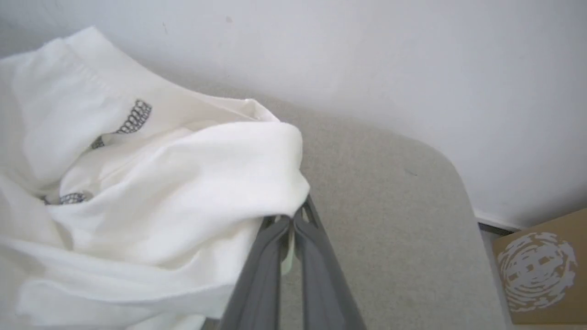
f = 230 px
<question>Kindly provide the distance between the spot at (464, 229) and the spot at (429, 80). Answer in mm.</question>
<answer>about 250 mm</answer>
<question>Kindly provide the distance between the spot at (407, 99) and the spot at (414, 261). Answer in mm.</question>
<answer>about 306 mm</answer>
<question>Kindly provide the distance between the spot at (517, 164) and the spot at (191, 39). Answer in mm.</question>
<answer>about 746 mm</answer>
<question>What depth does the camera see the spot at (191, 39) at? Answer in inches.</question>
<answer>about 16.6 in</answer>
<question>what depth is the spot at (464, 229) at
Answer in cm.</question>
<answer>about 29.4 cm</answer>
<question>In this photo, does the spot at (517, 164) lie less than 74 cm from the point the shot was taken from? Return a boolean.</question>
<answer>true</answer>
